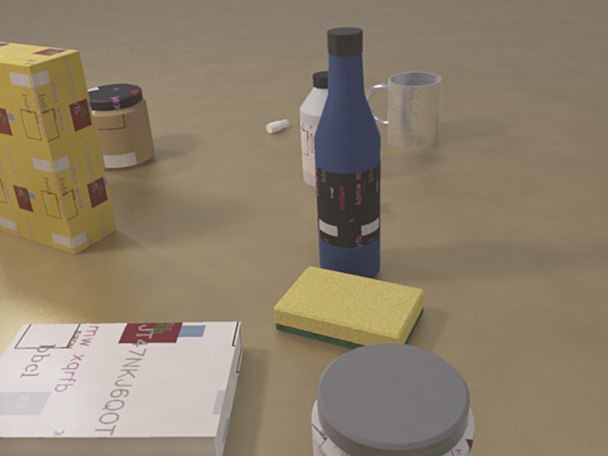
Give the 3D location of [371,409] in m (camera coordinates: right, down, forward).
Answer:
(0.034, 0.091, 0.335)

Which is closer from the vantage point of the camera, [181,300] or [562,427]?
[562,427]

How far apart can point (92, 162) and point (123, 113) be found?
0.19 m

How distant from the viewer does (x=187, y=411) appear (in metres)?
0.46

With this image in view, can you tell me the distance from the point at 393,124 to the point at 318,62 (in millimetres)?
495

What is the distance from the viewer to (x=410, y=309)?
0.55m

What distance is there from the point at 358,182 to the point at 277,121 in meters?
0.45

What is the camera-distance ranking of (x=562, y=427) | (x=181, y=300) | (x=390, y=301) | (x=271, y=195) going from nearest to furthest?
(x=562, y=427), (x=390, y=301), (x=181, y=300), (x=271, y=195)

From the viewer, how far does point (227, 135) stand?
3.314 feet

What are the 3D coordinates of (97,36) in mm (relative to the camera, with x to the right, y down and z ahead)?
(-535, -496, 1711)

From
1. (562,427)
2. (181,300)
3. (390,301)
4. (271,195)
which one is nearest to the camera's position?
(562,427)

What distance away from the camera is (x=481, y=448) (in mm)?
449

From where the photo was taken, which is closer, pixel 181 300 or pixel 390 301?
pixel 390 301

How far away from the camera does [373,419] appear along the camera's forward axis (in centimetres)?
32.9

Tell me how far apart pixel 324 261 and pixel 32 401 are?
0.28 meters

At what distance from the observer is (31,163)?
67.9 cm

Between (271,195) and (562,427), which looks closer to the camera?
(562,427)

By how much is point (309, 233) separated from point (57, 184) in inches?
10.50

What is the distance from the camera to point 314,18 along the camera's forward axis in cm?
177.2

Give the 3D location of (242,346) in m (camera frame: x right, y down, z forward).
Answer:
(-0.052, 0.099, 0.554)

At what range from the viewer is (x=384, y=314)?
0.55 m

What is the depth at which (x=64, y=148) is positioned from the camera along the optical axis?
66.9cm

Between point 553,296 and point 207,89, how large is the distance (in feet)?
2.69
